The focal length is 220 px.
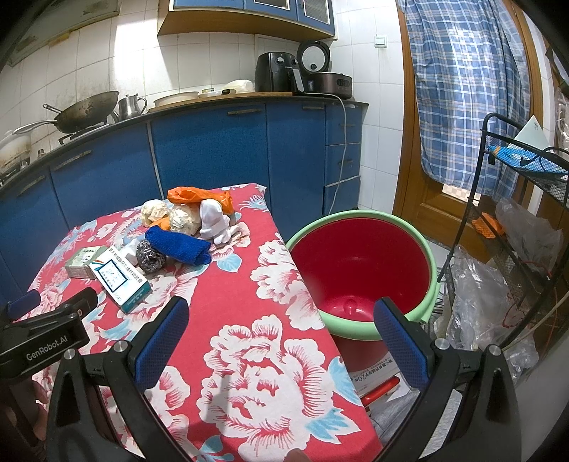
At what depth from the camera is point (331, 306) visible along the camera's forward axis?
50.5 cm

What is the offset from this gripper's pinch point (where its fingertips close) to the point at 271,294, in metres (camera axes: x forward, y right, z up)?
(0.098, -0.013, -0.026)

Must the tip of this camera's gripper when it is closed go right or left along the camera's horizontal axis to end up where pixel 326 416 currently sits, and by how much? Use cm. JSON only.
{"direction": "right", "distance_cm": 3.0}

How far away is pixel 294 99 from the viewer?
2.767 ft

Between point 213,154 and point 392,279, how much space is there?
2.330ft

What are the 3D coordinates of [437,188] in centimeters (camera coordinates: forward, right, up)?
(103.9, 91.9, 27.9)

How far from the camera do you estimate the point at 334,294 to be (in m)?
0.509

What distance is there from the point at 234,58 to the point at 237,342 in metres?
1.482

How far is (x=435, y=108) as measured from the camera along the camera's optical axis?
2.699 ft

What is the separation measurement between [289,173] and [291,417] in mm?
1001

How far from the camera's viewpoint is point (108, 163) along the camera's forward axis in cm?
50.5

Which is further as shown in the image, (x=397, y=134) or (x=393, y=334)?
(x=397, y=134)

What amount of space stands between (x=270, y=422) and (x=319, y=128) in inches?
45.42

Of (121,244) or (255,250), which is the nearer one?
(255,250)

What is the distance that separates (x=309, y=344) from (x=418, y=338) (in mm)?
122

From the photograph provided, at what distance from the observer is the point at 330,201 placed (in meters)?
1.320

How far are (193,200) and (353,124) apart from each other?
122.7 cm

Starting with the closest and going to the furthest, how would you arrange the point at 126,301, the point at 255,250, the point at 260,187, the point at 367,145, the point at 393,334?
the point at 393,334
the point at 126,301
the point at 255,250
the point at 260,187
the point at 367,145

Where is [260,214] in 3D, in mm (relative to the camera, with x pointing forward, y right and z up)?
(385, -40, 38)

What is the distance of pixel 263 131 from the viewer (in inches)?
32.93

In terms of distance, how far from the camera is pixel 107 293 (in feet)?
0.738

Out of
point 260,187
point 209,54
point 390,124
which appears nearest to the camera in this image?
point 260,187

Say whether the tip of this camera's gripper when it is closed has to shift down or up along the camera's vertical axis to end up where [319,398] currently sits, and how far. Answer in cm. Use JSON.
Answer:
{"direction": "down", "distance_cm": 8.5}

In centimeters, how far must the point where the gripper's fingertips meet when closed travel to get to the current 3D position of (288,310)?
8.6

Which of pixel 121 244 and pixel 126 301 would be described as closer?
pixel 126 301

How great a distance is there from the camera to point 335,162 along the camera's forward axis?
1209 mm

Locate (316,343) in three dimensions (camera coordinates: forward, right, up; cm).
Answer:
(17.2, 2.9, -9.3)
